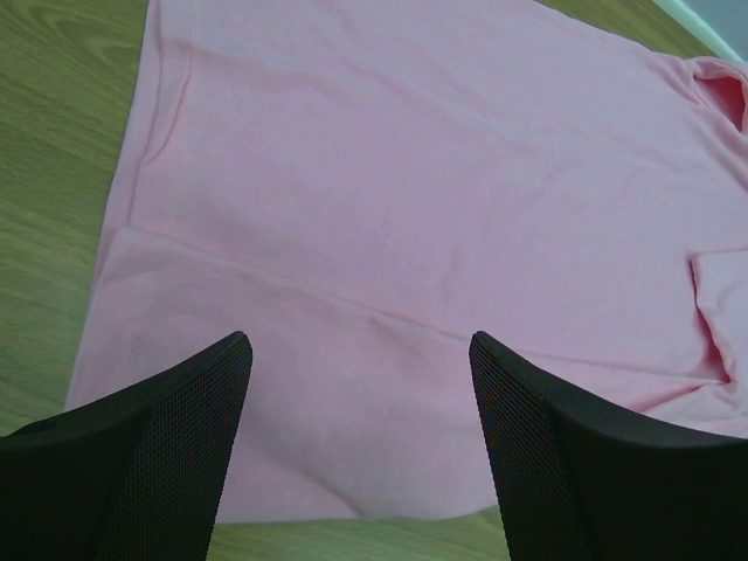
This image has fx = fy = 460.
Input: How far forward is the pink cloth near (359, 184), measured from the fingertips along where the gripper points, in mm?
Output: That'd be 128 millimeters.
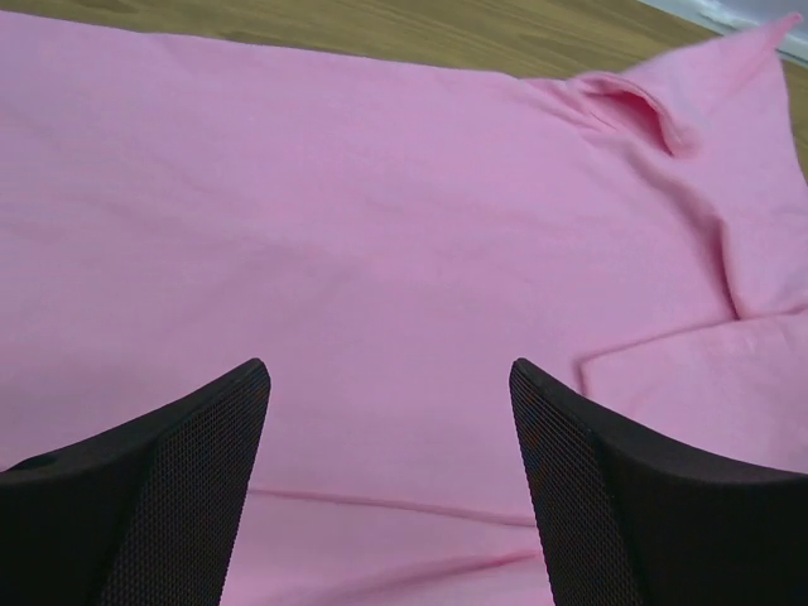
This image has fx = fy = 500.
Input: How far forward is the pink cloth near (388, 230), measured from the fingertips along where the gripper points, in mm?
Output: That'd be 142 millimeters.
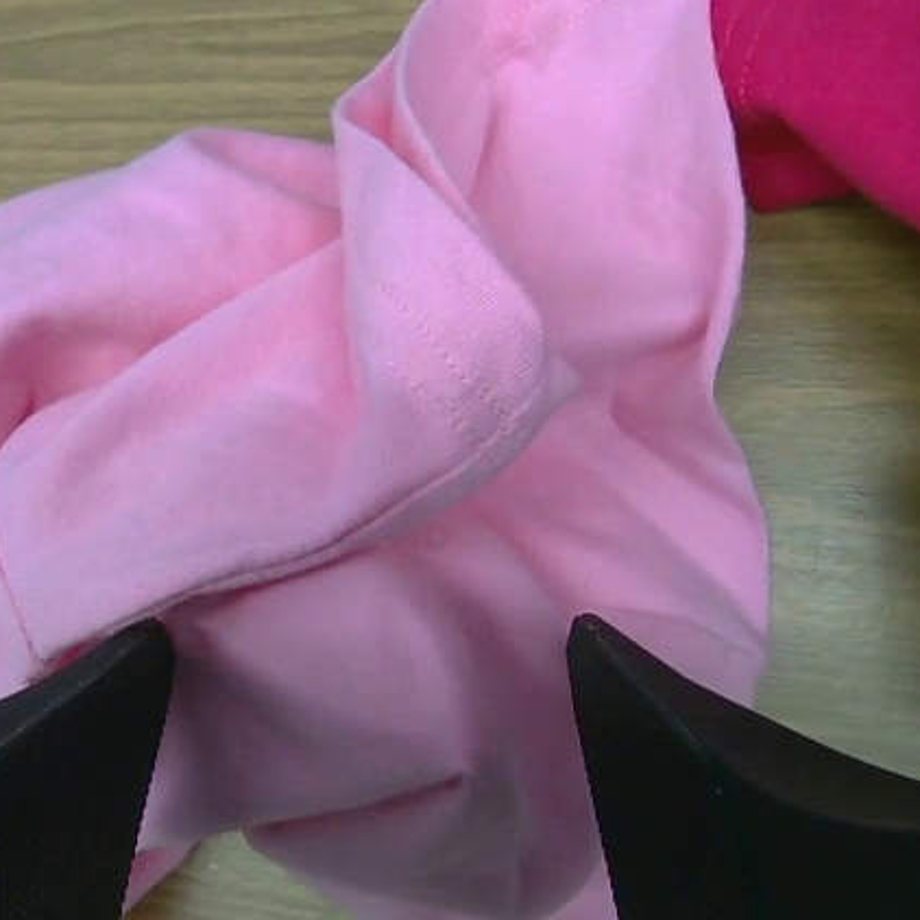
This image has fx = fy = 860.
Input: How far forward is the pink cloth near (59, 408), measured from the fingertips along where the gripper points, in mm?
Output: That'd be 35 millimeters.
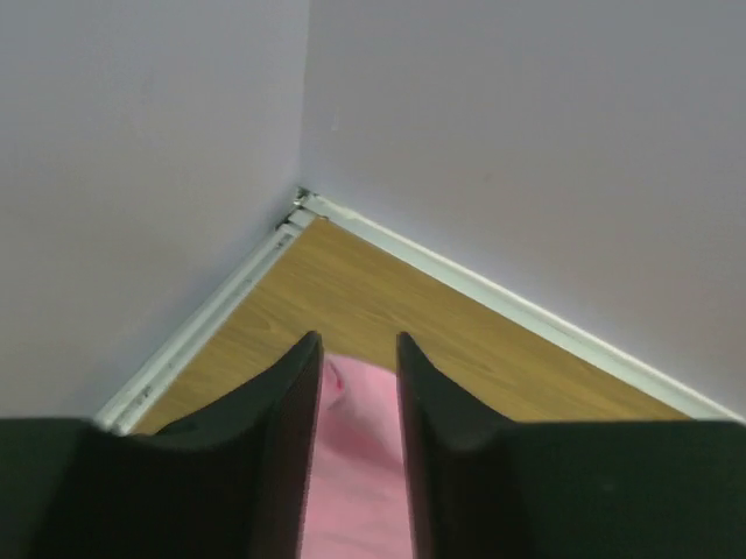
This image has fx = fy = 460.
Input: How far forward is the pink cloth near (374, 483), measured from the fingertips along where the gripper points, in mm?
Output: That'd be 36 millimeters.
